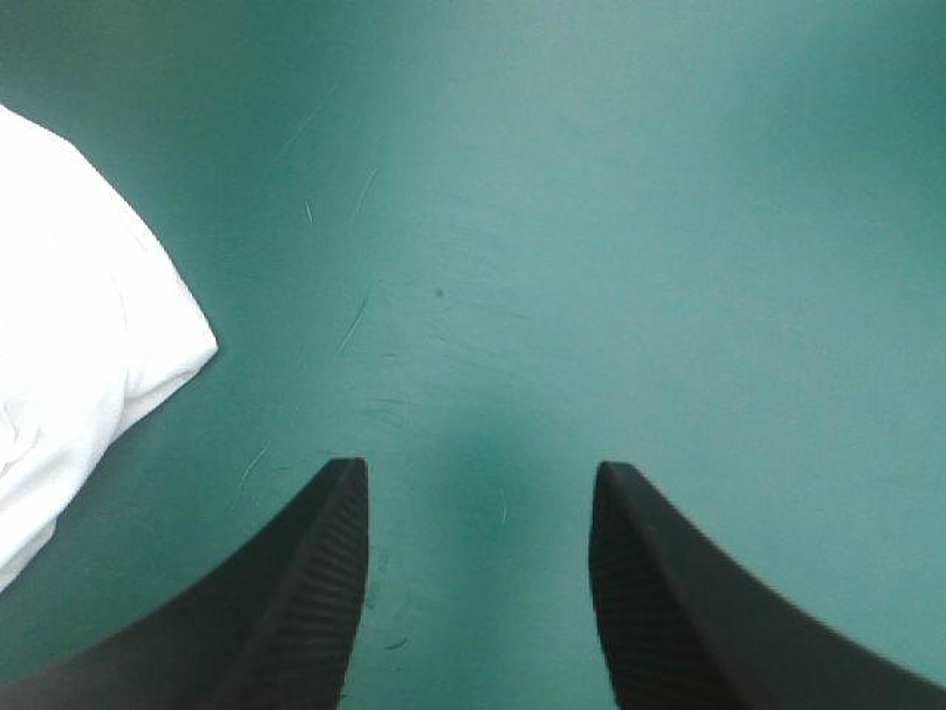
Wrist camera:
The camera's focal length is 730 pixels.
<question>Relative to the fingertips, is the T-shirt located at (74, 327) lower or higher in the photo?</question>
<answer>Higher.</answer>
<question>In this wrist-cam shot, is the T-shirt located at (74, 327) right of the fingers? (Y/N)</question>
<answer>N</answer>
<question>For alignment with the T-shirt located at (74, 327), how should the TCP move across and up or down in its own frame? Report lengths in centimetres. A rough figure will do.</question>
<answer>Left by 18 centimetres and down by 5 centimetres.</answer>
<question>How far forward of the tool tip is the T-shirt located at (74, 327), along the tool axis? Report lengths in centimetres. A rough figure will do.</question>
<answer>About 21 centimetres.</answer>
